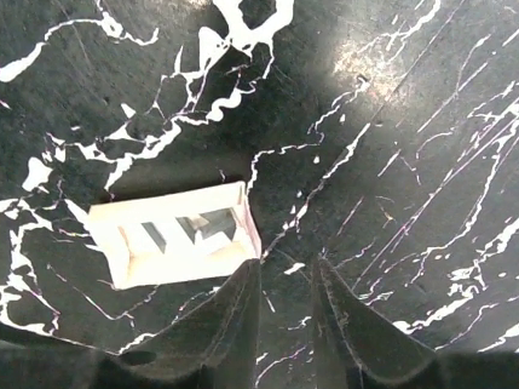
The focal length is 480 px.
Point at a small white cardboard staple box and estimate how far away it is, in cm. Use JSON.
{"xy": [196, 234], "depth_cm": 16.8}
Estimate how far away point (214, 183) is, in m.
0.164
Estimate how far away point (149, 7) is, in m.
0.127
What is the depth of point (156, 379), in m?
0.041
